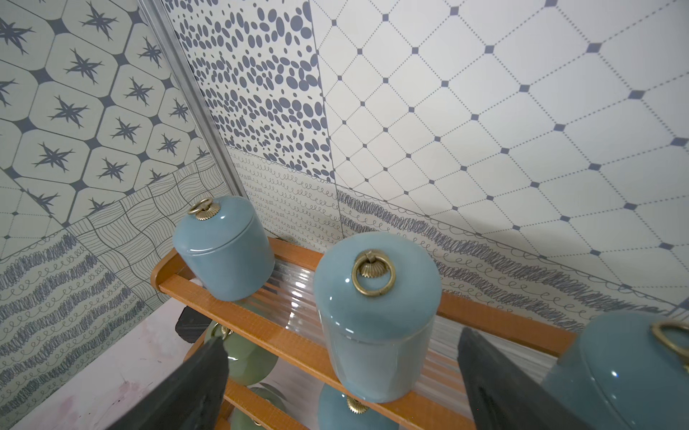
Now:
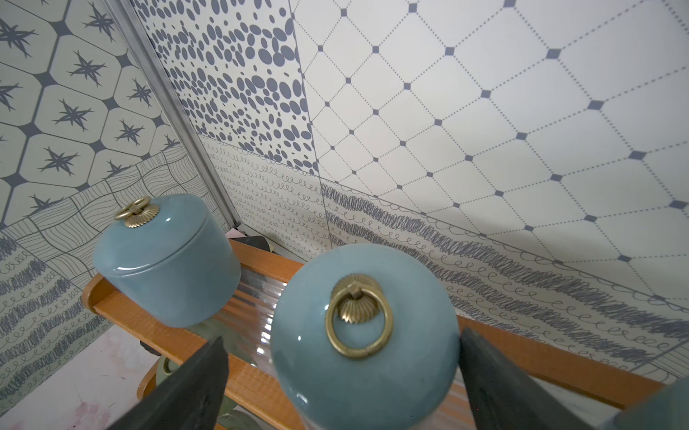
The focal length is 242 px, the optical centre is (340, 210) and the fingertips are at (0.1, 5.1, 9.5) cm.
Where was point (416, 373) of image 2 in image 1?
[410, 306]
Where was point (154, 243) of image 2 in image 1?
[216, 232]
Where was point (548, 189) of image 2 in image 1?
[529, 194]
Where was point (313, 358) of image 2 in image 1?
[344, 296]
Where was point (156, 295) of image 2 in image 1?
[216, 272]
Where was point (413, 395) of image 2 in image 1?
[408, 317]
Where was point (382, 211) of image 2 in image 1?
[390, 214]
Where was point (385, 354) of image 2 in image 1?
[390, 295]
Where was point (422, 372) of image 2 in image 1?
[414, 306]
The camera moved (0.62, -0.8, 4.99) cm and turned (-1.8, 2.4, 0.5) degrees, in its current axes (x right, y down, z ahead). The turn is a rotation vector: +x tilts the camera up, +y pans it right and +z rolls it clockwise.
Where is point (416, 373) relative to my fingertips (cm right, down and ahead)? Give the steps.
Same point in image 1: (410, 306)
Lens distortion: small
Without the rotation = (410, 306) rotated by (1.8, -2.4, -0.5) degrees = (399, 296)
Disparity in y = 296 - 373 = -77 px
Pixels from centre = 296 - 210 = 86 px
Depth = (focal length * move down - pixels from centre * move ahead) / disparity = (242 * (-0.8) - 86 * 4.99) / (-77) = (-193.6 - 429.14) / (-77) = -622.74 / (-77) = 8.1 cm
Right of the camera ≈ 2.5 cm
Down from the camera ≈ 5.1 cm
Offset = (right, down, depth) - fingertips = (2.5, 5.1, 8.1) - (0.1, 5.1, 9.5) = (2.4, 0.0, -1.4) cm
Would closing now pinch that exact spot? maybe
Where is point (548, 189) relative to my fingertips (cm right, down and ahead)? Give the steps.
Same point in image 1: (529, 194)
Lens distortion: small
Without the rotation = (529, 194) rotated by (1.8, -2.4, -0.5) degrees = (513, 185)
Disparity in x = 513 - 548 = -35 px
Pixels from centre = 513 - 340 = 173 px
Depth = (focal length * move right - pixels from centre * move ahead) / disparity = (242 * 0.62 - 173 * 4.99) / (-35) = (150.04 - 863.27) / (-35) = -713.23 / (-35) = 20.4 cm
Right of the camera ≈ 17.5 cm
Down from the camera ≈ -1.6 cm
Offset = (right, down, depth) - fingertips = (17.5, -1.6, 20.4) - (0.1, 5.1, 9.5) = (17.4, -6.7, 10.9) cm
Would closing now pinch that exact spot? no
